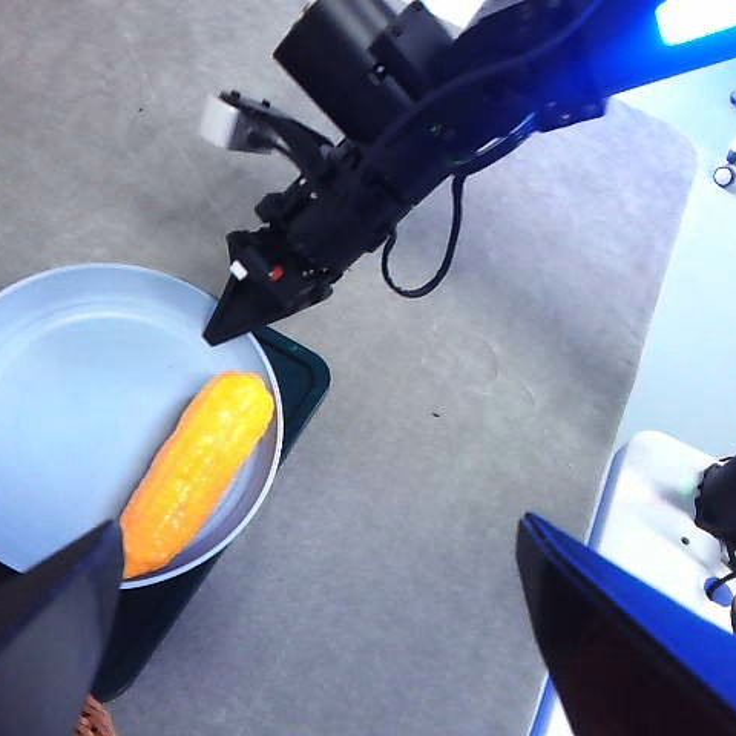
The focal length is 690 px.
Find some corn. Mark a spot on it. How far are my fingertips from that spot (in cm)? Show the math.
Where the fingertips would meet: at (328, 536), depth ≈ 12.3 cm
Corn: at (197, 468), depth ≈ 41.4 cm
Forward = object depth − fingertip depth = 41.4 − 12.3 = 29.1 cm
Right of the fingertips ≈ -7.6 cm
Down from the fingertips ≈ 3.0 cm
Distance = √(forward² + right² + down²) = √(29.1² + (-7.6)² + 3.0²) = 30.2 cm
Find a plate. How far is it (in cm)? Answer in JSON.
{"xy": [52, 399], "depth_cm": 46.4}
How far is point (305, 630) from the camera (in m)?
0.416
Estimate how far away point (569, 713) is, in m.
0.103
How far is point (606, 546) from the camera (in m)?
0.485
